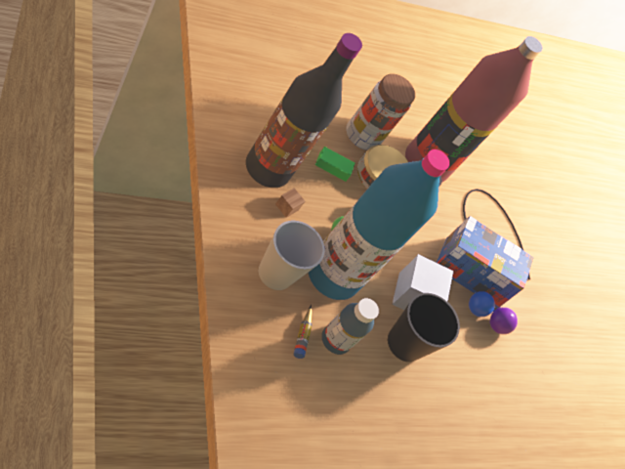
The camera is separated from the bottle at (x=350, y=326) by 4.2 ft.
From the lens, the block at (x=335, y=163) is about 4.9 ft away.
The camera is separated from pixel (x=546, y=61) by 6.2 ft.
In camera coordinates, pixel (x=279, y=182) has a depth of 4.7 ft.
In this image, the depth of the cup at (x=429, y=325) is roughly 4.6 ft.
